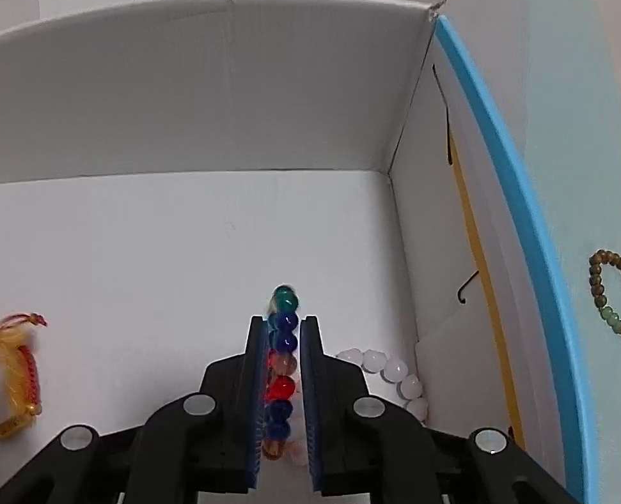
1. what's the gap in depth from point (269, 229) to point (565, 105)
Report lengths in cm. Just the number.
9.6
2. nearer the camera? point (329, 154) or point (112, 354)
point (112, 354)
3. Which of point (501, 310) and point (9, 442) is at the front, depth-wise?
point (501, 310)
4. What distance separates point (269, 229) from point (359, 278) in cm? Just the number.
5.8
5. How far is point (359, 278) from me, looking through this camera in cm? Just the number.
21.4
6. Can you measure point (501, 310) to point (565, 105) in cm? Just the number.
33.1
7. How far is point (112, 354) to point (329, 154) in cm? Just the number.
17.0
